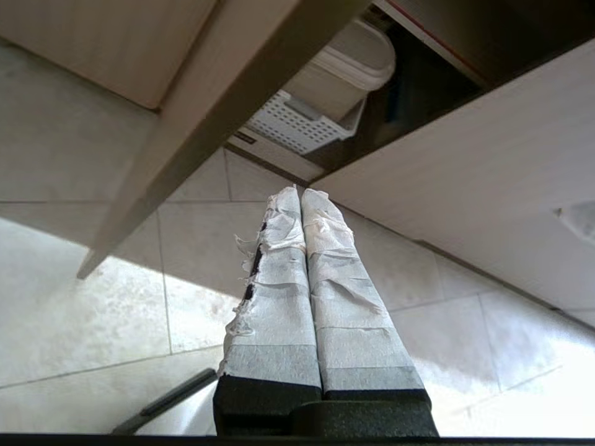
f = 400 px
(1) From this vantage point, how far off is the spot at pixel (x=478, y=161), in inches?
Solution: Approx. 32.9 in.
(2) I want the one farther from the camera, the spot at pixel (x=545, y=414) or the spot at pixel (x=574, y=109).
Solution: The spot at pixel (x=545, y=414).
(3) What's the range from the camera to the spot at pixel (x=389, y=52), in inches?
Solution: Approx. 31.6 in.
(4) From the viewpoint of this shot, is the spot at pixel (x=556, y=275) under 33 in away? Answer yes or no.
Solution: No.
(5) Guess how far the spot at pixel (x=175, y=295) is from the lens. [inches]
Solution: Approx. 34.0 in.
